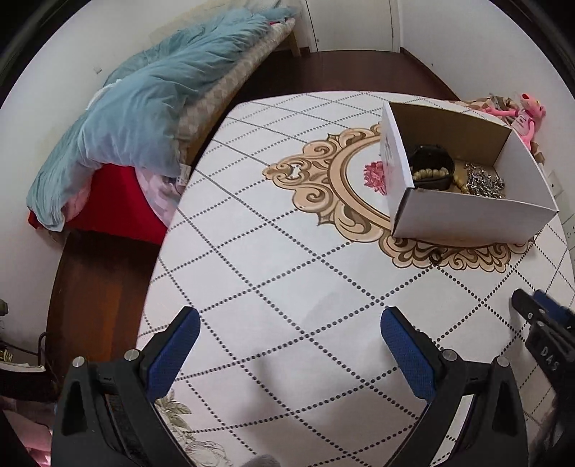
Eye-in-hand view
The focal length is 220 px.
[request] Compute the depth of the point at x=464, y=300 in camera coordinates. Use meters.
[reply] Approx. 0.142 m.
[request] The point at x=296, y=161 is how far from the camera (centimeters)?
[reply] Approx. 25.0 cm.
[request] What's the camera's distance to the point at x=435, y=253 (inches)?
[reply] Approx. 6.6 in.
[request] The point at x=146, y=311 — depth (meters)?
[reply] Approx. 0.201 m.
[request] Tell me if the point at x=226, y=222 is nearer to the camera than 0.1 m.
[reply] No.
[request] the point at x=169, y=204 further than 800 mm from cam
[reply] No.
